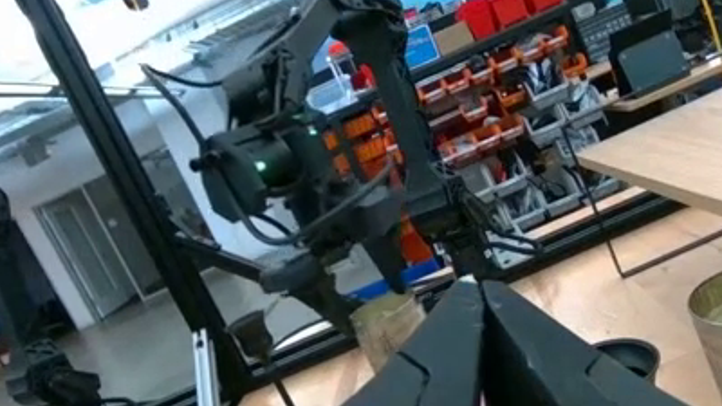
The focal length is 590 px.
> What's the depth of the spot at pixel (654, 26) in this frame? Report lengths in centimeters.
About 215.8 centimeters.
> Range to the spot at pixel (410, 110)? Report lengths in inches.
About 29.0 inches.
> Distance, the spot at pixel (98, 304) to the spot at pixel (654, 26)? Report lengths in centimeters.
About 416.9 centimeters.
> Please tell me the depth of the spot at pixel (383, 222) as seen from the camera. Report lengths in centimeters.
About 54.7 centimeters.
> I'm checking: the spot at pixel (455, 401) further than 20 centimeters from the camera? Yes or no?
No.
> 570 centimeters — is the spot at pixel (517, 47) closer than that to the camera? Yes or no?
Yes.
